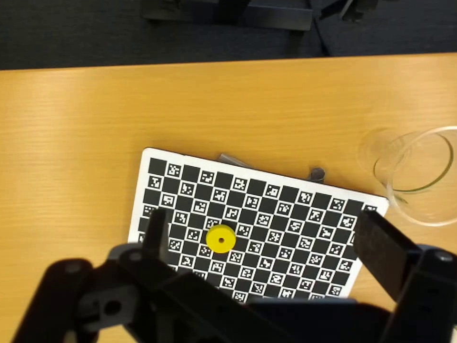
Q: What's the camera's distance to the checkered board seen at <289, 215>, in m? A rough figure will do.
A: About 0.43 m.
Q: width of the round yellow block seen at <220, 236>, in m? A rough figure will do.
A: About 0.04 m.
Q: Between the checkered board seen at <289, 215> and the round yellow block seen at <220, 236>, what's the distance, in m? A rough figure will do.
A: About 0.09 m.
